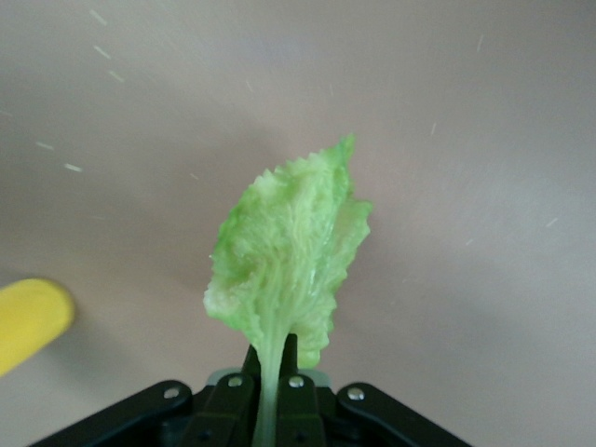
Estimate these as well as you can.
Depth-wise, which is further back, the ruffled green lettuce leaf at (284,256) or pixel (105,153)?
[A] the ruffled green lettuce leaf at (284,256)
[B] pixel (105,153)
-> [B]
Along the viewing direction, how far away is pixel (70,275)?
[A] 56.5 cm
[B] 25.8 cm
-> [B]
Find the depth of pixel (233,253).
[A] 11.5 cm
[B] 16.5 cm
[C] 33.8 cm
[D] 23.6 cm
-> [B]
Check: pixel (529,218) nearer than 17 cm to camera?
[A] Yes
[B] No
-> [B]
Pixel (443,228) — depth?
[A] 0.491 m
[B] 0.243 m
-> [B]
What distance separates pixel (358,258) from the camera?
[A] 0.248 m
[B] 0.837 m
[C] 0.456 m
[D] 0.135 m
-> [A]
